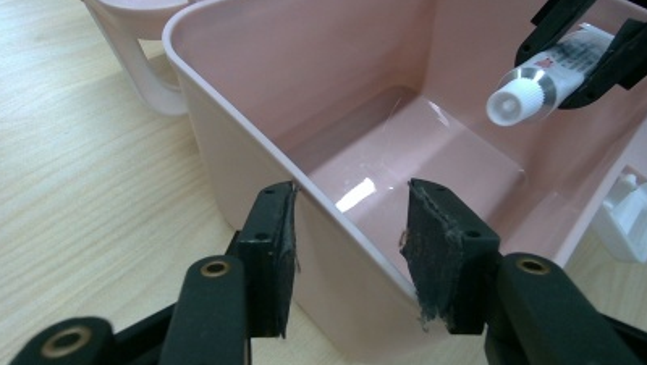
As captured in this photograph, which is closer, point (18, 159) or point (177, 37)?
point (177, 37)

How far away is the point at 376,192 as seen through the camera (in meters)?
0.251

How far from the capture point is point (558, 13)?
14.4 centimetres

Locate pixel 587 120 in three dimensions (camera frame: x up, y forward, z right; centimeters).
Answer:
(4.1, 22.7, 17.3)

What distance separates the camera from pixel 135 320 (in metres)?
0.191

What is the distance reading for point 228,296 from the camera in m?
0.061

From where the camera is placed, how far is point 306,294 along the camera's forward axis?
6.85 inches

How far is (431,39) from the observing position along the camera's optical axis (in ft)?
0.914

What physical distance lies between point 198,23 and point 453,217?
0.131 meters

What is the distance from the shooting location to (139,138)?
0.259m

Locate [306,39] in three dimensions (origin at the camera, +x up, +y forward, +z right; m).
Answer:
(0.084, 0.207, -0.010)

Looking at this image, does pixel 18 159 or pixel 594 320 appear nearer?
pixel 594 320

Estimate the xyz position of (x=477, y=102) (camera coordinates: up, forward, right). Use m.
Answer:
(0.064, 0.280, 0.123)

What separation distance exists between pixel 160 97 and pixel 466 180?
0.235 meters

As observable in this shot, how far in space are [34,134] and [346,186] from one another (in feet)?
0.744

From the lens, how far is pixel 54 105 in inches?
10.51

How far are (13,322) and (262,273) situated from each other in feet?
0.642

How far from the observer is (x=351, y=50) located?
0.242m

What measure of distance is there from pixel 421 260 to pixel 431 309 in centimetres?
1.3

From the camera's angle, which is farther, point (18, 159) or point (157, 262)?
point (18, 159)

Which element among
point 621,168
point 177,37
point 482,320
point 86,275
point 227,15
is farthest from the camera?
point 86,275

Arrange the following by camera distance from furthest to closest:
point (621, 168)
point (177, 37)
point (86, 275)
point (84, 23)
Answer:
point (84, 23) > point (86, 275) > point (177, 37) > point (621, 168)

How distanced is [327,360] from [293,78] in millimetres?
167
